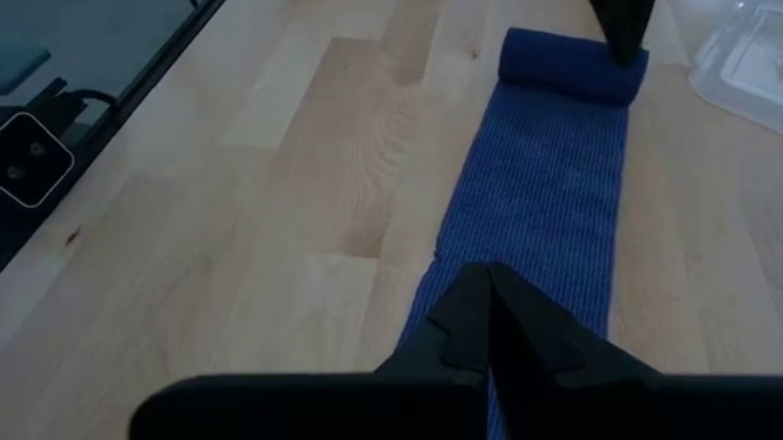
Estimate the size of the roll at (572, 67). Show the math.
Physical span: about 10.1 cm
Endpoints: (501, 54), (641, 81)
Span in the image = sqrt((641 - 501)^2 + (81 - 54)^2) = 143 px
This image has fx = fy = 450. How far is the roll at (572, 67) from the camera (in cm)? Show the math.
Distance = focal length * physical span / span in the image = 450 * 10.1 / 143 = 31.8 cm
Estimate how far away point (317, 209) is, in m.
0.279
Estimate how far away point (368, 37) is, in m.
0.400
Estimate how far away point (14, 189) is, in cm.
25.4
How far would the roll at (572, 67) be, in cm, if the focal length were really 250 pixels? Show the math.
Distance = focal length * physical span / span in the image = 250 * 10.1 / 143 = 17.7 cm
